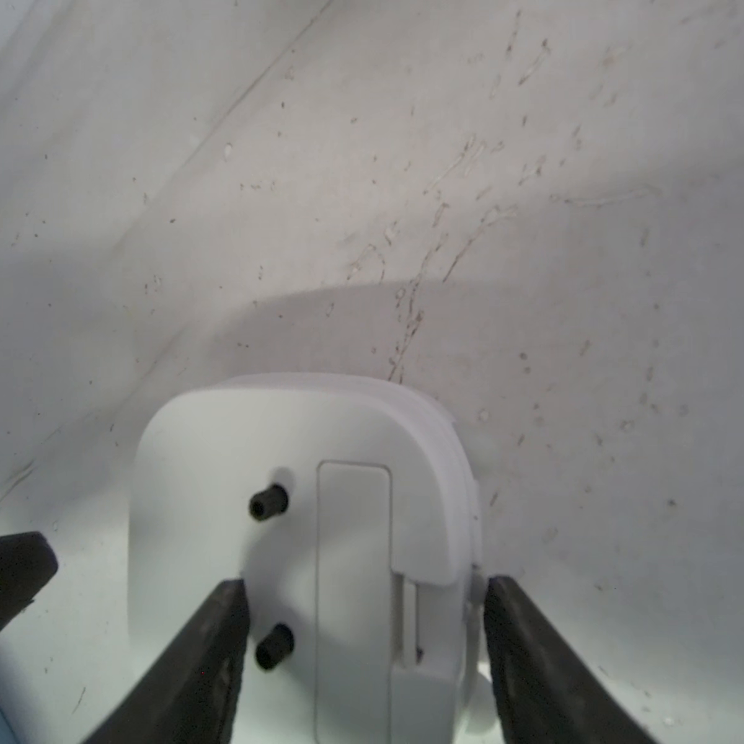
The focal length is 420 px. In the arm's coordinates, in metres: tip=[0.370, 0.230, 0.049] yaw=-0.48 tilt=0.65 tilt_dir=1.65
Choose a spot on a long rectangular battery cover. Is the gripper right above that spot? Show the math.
Long rectangular battery cover: at (354, 546)
Spot straight below the gripper: (365, 601)
Offset right in the picture ≈ 0.000 m
Offset up in the picture ≈ 0.013 m
Picture right, in the arm's axes = (cos(yaw), sin(yaw)) = (cos(-0.48), sin(-0.48)) = (0.887, -0.462)
Picture up, in the arm's axes = (-sin(yaw), cos(yaw)) = (0.462, 0.887)
Move = offset right × picture right + offset up × picture up = 0.000 × (0.887, -0.462) + 0.013 × (0.462, 0.887) = (0.006, 0.012) m
Goal = tip + move = (0.370, 0.230) + (0.006, 0.012) = (0.376, 0.242) m
Length of the move = √(0.006² + 0.012²) = 0.013 m
Lined up (within 0.02 m)? 0.013 < 0.02, so yes
